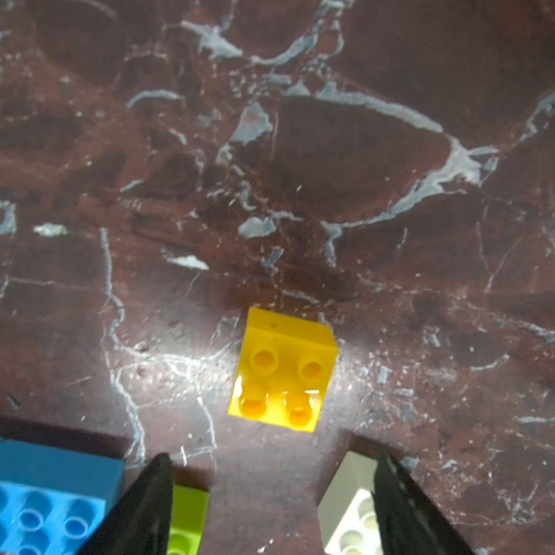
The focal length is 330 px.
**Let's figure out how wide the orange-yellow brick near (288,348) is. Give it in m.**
~0.031 m

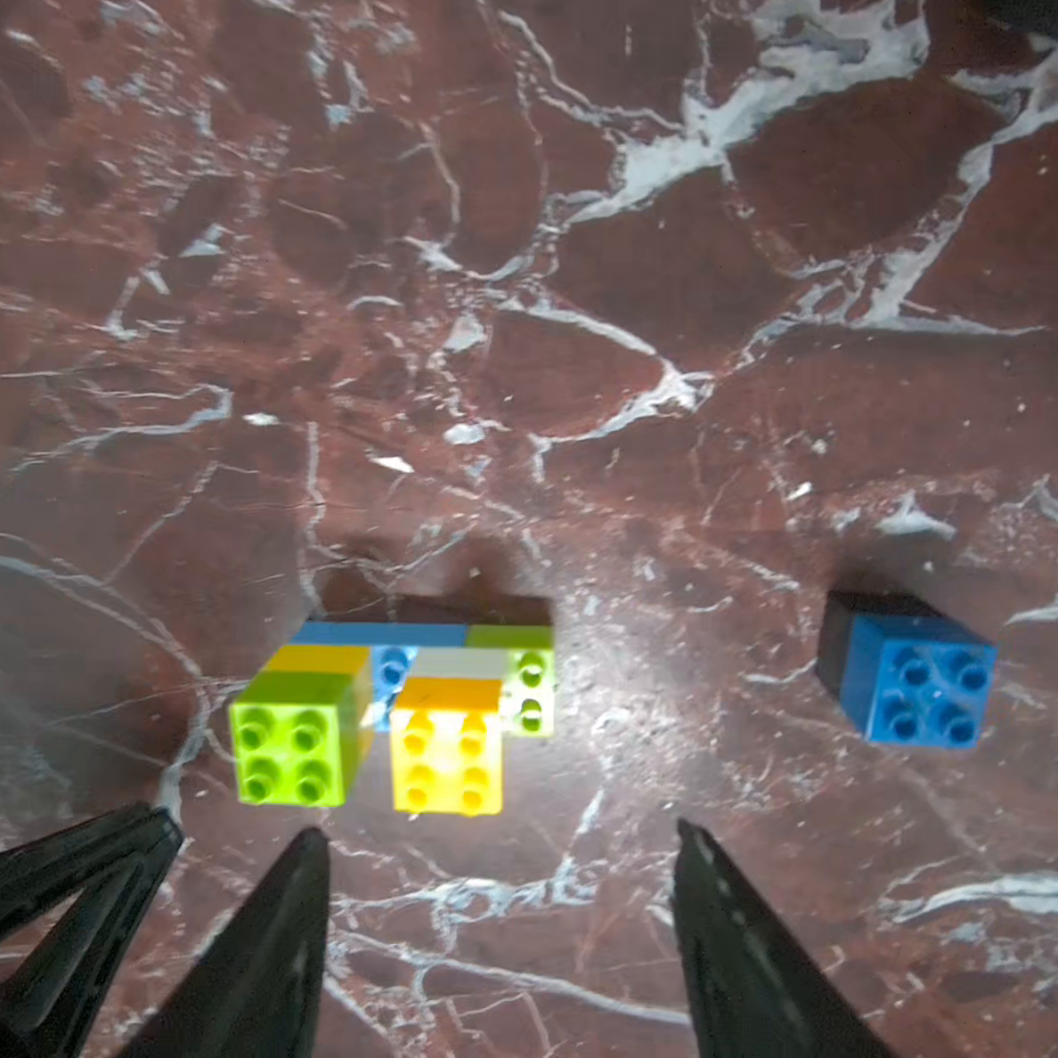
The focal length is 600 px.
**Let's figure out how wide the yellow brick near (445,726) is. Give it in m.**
~0.032 m

